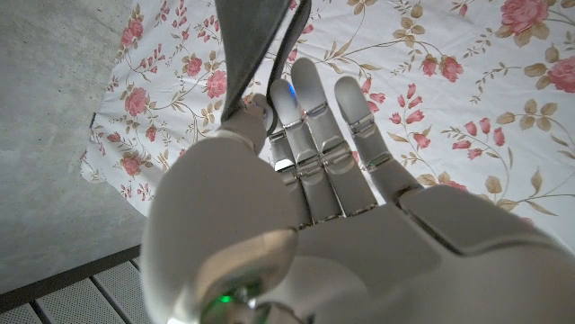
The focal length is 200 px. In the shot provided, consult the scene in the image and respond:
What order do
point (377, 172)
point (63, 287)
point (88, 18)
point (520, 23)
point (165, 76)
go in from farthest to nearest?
1. point (63, 287)
2. point (88, 18)
3. point (165, 76)
4. point (520, 23)
5. point (377, 172)

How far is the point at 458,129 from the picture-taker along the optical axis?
1.037 feet

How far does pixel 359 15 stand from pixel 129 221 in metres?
1.311

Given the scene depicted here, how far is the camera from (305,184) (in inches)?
4.69

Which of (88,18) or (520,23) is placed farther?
(88,18)

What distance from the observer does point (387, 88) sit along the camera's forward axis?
0.352 m

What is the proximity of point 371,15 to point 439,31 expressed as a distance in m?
0.117

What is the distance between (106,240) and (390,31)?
138.8cm

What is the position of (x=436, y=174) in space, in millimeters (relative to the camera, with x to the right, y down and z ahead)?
(240, 5, 321)

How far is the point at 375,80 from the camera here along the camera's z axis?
0.360 meters

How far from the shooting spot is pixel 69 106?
0.653 metres

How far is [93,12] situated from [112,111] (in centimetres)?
29.3

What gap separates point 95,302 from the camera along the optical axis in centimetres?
86.1

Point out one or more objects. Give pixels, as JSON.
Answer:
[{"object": "grey belt", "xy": [256, 45]}]

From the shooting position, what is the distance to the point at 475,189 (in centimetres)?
30.4

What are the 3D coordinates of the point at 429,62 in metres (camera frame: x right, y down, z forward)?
(0.240, -0.167, 0.335)

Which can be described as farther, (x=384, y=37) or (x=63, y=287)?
(x=63, y=287)

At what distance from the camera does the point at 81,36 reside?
0.606m
